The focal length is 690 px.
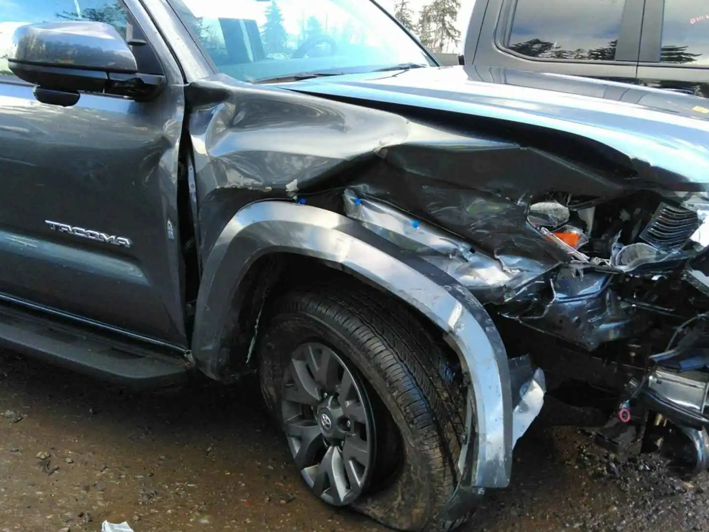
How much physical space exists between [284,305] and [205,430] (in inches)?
36.3

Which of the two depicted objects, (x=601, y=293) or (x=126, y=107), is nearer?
(x=601, y=293)

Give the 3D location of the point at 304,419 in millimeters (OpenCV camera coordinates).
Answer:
(-172, 532, 2387)

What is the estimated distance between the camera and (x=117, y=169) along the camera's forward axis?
2338 mm

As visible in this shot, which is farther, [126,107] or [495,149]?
[126,107]

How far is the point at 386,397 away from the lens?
2.00 m

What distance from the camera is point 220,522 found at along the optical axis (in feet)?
7.59

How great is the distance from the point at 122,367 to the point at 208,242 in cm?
59

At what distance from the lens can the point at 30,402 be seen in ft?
10.1

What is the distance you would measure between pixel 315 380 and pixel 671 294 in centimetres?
111

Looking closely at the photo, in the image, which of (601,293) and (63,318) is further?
(63,318)

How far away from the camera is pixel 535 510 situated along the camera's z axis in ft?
7.78

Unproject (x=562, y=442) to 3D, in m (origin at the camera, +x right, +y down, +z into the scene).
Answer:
(0.84, 0.71, 2.76)

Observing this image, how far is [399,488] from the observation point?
7.05 ft

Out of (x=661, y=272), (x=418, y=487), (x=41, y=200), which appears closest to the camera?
(x=661, y=272)

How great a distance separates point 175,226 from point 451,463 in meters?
1.15

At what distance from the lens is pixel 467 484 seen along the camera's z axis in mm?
1894

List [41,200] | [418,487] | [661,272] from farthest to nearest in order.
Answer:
[41,200], [418,487], [661,272]

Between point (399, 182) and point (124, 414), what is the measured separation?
182cm

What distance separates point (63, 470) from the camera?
2.58 m

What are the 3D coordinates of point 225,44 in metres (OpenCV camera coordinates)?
(-0.46, -0.79, 2.44)

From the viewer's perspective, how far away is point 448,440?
6.47 ft

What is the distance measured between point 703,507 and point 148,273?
2101 mm
